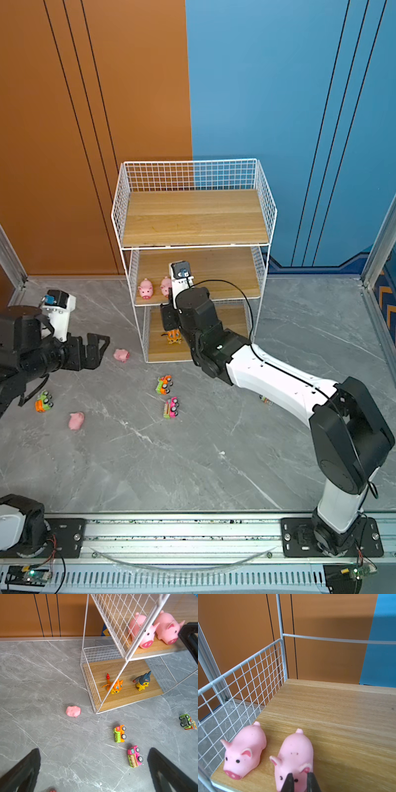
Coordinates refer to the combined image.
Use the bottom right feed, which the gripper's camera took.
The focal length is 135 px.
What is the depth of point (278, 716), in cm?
18.5
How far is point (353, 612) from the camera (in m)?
0.317
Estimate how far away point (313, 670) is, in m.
0.441
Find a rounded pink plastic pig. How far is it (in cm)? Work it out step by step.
Pixel: (295, 750)
Edges: (274, 769), (313, 760)
Span in pixels = sqrt((313 - 274)**2 + (769 - 760)**2) = 40 px
Physical span ~ 2.9 cm
Depth = focal length * physical span / span in pixels = 135 * 2.9 / 40 = 9.8 cm
